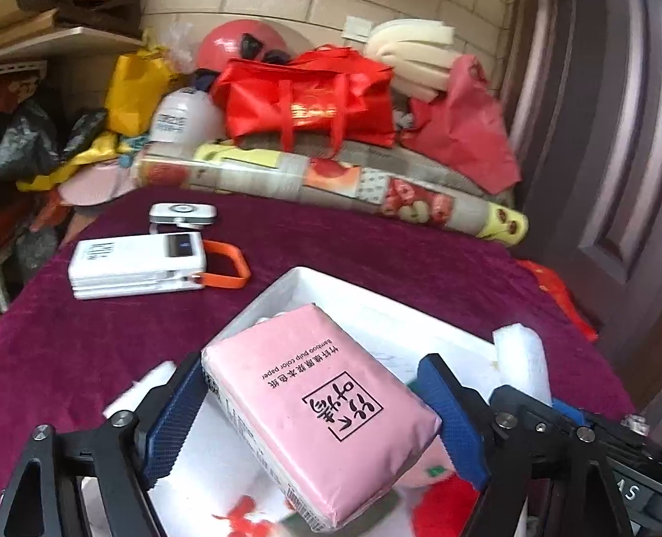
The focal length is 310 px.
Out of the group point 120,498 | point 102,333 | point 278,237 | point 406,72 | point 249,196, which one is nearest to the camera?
point 120,498

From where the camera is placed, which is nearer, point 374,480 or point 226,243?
point 374,480

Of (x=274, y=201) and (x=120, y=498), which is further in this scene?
(x=274, y=201)

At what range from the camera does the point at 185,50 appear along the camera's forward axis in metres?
0.60

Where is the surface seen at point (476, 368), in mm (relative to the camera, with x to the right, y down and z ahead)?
(154, 103, 288)

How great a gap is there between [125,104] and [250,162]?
415 mm

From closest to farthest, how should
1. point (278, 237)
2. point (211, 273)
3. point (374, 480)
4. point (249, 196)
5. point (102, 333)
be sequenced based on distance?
point (374, 480)
point (102, 333)
point (211, 273)
point (278, 237)
point (249, 196)

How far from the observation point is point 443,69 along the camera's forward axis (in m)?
0.63

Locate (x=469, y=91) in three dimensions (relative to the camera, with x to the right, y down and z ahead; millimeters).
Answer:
(333, -419, 595)

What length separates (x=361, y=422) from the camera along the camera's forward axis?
0.08 metres

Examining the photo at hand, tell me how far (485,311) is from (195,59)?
863mm

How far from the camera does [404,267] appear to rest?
464 mm

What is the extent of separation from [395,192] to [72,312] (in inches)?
22.19

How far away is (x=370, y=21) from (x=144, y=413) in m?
1.09

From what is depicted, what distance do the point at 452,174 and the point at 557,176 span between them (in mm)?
373

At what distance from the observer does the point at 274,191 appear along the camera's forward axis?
556 mm

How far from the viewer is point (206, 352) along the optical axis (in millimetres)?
96

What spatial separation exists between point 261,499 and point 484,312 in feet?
1.26

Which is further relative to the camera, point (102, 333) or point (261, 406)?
point (102, 333)

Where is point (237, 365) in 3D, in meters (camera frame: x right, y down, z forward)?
(-0.029, 0.031, 0.092)

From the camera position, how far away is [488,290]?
0.47 meters

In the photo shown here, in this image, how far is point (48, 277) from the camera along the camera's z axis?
242 mm

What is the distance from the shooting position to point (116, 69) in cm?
48.2
